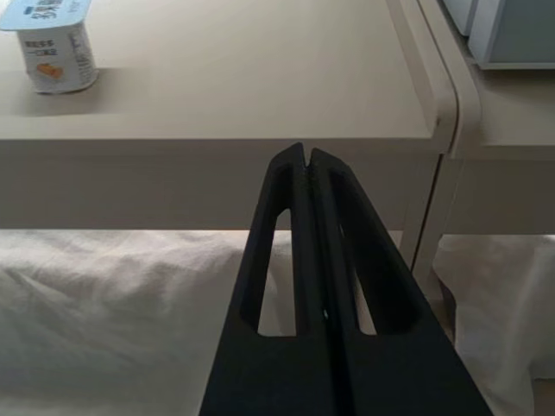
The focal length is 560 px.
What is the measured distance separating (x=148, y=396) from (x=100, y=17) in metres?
0.490

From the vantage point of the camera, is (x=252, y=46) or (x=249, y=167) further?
(x=252, y=46)

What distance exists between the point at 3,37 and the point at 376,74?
0.336 meters

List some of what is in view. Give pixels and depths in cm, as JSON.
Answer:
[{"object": "orange label", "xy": [50, 71], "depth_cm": 41.7}]

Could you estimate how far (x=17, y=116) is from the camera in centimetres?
41.1

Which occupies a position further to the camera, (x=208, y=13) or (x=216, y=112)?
(x=208, y=13)

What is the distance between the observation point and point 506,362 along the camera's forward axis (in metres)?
0.750

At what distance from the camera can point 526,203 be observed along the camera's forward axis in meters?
0.436

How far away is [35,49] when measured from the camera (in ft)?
1.323

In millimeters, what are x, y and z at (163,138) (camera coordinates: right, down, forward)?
(-81, -49, 391)

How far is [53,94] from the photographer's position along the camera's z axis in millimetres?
430

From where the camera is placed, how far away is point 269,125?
402 mm

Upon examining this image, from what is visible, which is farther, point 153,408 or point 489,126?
point 153,408

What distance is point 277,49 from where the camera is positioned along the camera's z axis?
0.478 meters

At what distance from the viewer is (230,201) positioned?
43.4 centimetres

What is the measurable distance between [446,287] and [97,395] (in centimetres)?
52.0

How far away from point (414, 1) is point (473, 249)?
0.385 m

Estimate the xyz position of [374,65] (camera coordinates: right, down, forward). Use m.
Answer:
(0.079, -0.117, 0.459)
